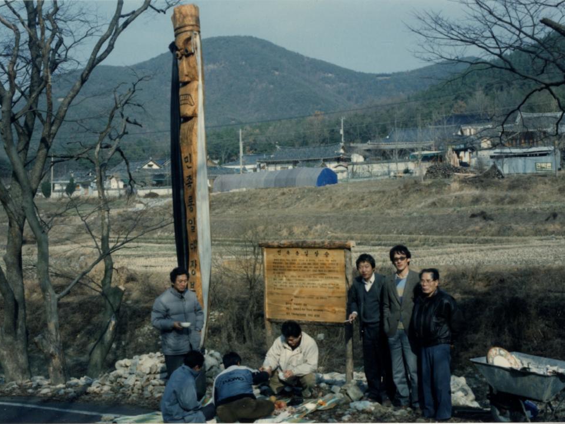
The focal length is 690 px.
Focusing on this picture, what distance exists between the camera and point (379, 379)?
8278 mm

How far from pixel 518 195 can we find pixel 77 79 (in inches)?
1177

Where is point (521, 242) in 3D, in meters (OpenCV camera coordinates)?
(9.47, 1.22, 27.36)

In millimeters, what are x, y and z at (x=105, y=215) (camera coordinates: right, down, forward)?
(-3725, 75, 14494)

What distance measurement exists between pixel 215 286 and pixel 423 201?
86.1 feet

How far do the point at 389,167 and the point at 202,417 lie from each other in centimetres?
6153

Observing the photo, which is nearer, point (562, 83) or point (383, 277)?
point (383, 277)

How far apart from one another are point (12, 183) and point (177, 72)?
19.9 ft

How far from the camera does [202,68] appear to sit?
31.2 feet

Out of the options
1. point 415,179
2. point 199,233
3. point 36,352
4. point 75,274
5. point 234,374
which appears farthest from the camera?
point 415,179

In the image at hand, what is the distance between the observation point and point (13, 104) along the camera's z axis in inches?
523

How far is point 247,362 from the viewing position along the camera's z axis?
41.9 feet

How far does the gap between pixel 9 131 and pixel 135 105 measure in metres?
3.39

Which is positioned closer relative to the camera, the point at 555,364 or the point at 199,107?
the point at 555,364

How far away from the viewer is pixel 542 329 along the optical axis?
48.4 ft

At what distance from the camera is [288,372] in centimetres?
839

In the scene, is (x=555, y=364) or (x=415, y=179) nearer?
(x=555, y=364)

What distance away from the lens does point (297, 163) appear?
7982cm

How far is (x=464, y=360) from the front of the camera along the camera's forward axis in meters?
14.1

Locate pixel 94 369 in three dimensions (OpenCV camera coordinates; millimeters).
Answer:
(-3892, 3258, 14243)

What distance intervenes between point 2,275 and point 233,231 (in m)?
25.1

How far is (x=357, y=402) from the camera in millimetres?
8082

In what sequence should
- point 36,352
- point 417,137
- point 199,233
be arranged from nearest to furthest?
point 199,233 → point 36,352 → point 417,137
